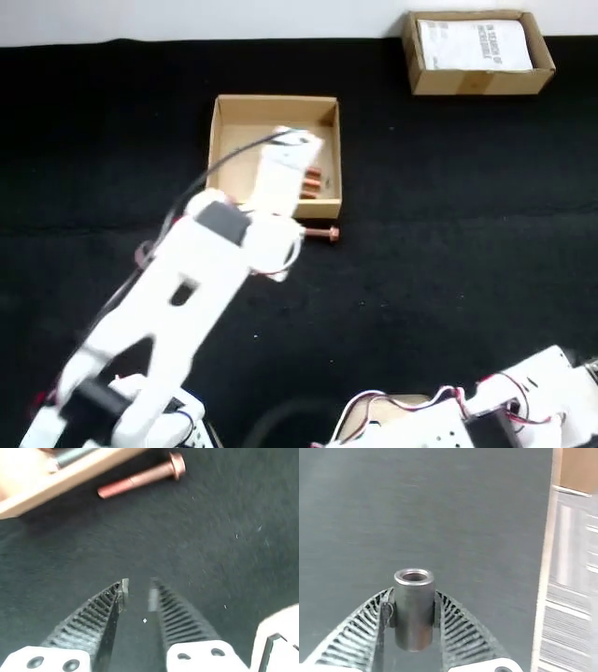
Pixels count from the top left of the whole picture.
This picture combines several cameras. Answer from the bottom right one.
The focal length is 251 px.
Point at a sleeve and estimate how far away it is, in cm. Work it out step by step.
Position in the image: (414, 615)
Edges: (411, 651), (414, 568)
Size in the image = sqrt((414 - 411)^2 + (651 - 568)^2) = 83 px
Real size: about 4.1 cm
Depth = focal length * real size / size in the image = 251 * 4.1 / 83 = 12.4 cm
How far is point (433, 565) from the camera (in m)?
0.251
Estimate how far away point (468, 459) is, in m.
0.338
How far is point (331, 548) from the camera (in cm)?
25.7
